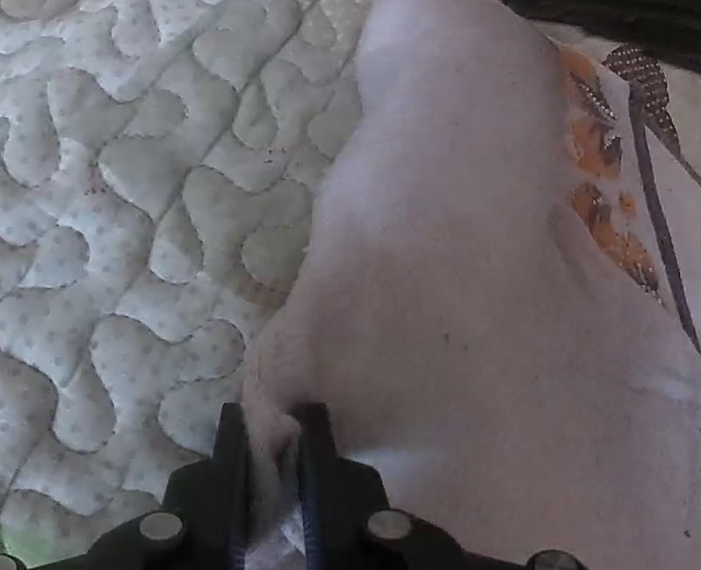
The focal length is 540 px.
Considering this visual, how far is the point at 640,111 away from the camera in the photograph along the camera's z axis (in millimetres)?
248

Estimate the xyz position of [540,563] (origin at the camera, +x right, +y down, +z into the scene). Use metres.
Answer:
(0.029, 0.040, 0.068)

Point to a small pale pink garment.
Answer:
(456, 263)

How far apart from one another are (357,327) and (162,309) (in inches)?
1.86

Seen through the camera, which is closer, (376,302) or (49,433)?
(49,433)

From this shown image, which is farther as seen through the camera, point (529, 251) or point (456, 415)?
point (529, 251)

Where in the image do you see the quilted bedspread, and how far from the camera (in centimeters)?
(16, 61), 11.4 centimeters

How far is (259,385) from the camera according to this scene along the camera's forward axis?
0.120 m

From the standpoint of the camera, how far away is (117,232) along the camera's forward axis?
0.119 metres

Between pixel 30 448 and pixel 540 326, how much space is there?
0.483 feet

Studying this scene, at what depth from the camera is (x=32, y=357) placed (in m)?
0.101

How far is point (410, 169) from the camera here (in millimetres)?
152

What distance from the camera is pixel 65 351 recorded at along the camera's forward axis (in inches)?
4.17

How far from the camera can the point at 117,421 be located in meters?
0.109

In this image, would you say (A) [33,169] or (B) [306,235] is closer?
(A) [33,169]

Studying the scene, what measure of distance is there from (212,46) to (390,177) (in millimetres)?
65

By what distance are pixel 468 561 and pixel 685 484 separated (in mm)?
169

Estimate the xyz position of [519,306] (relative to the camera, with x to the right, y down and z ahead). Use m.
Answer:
(0.053, 0.007, 0.163)

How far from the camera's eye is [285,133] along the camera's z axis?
0.151m
